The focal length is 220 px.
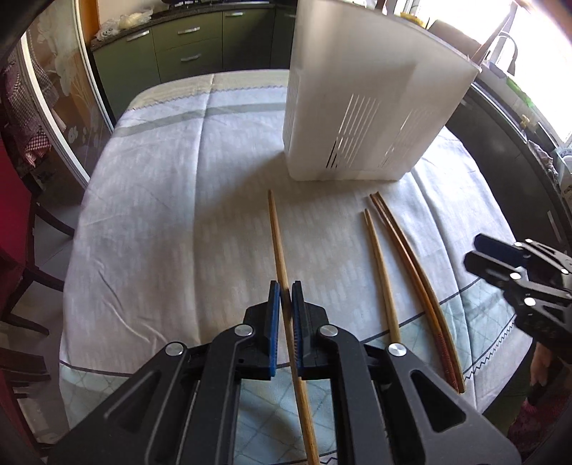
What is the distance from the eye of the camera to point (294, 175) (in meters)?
0.183

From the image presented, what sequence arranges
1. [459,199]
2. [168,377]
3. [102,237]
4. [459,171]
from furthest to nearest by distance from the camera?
1. [459,171]
2. [459,199]
3. [102,237]
4. [168,377]

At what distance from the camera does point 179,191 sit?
0.175 m

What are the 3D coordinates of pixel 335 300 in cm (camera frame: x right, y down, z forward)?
(3.6, 4.7, 14.7)

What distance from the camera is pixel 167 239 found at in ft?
0.506

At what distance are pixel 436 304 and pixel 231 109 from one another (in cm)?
30.1

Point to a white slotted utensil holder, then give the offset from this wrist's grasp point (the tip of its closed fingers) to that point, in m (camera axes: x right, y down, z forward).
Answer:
(361, 104), offset (0.050, -0.119, -0.012)

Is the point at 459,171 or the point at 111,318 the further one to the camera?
the point at 459,171

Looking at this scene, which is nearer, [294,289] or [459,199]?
[294,289]

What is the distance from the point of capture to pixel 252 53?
122.1 cm

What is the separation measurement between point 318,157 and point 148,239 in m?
0.151

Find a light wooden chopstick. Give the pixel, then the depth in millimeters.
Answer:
(277, 235), 153 millimeters

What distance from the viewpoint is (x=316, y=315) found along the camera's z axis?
9.1cm

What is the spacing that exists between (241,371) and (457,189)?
314mm

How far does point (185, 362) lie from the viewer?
0.061 m

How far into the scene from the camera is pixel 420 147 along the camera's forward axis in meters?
0.161

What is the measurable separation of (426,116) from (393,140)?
3.7 cm

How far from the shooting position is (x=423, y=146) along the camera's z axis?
160 millimetres

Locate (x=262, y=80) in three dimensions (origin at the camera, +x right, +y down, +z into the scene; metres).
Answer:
(-0.034, -0.241, 0.283)
